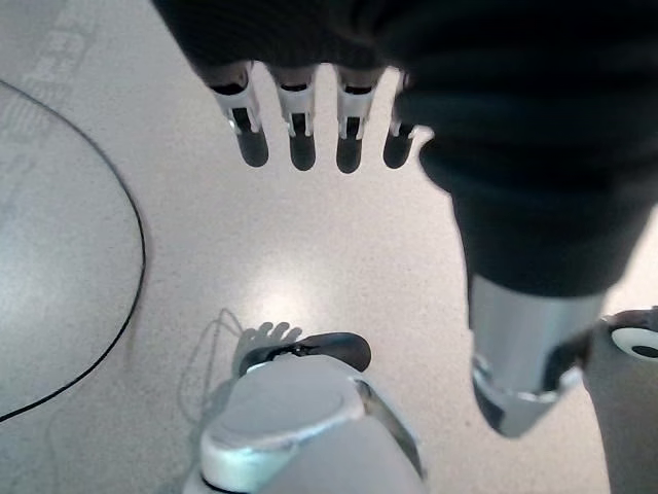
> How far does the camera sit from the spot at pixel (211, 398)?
The spot at pixel (211, 398) sits about 0.45 m away.
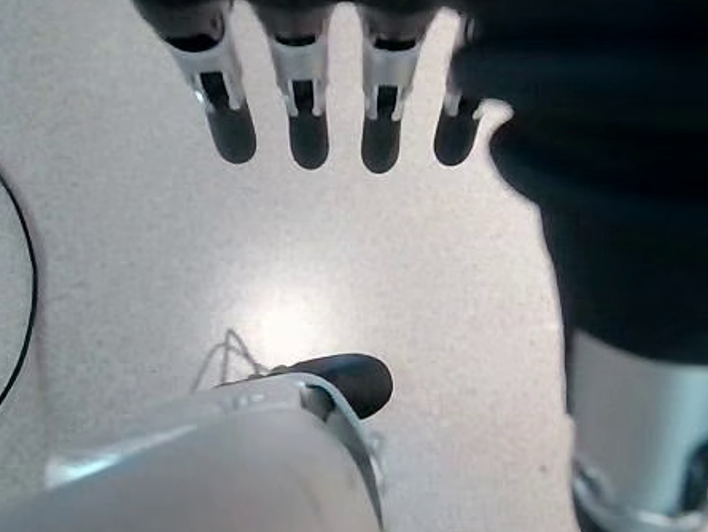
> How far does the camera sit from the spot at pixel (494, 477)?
The spot at pixel (494, 477) sits about 0.50 m away.
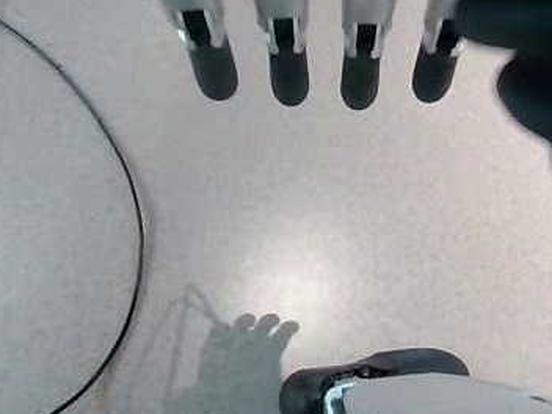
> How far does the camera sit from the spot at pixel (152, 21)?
The spot at pixel (152, 21) sits about 0.64 m away.
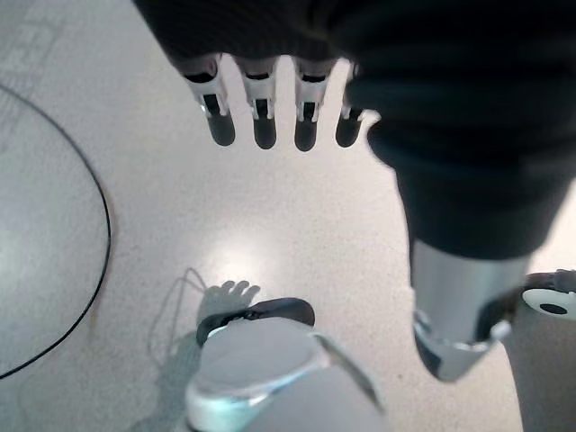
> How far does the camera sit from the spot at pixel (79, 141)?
The spot at pixel (79, 141) sits about 0.51 m away.
